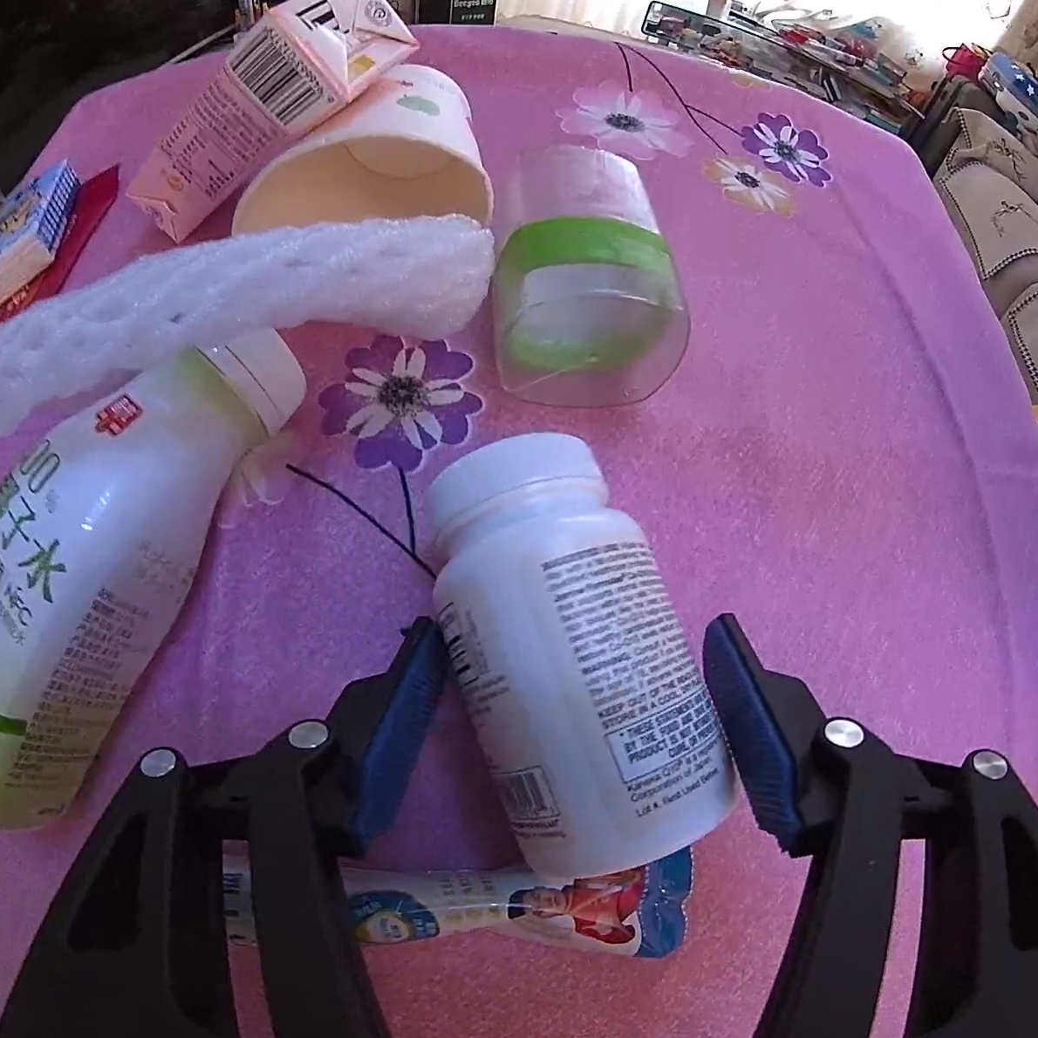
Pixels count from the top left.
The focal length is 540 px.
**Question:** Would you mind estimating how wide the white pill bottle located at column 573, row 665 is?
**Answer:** About 44mm.

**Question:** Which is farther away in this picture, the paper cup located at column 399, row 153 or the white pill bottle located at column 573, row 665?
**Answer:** The paper cup.

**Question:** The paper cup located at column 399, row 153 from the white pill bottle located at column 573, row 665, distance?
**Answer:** About 127mm.

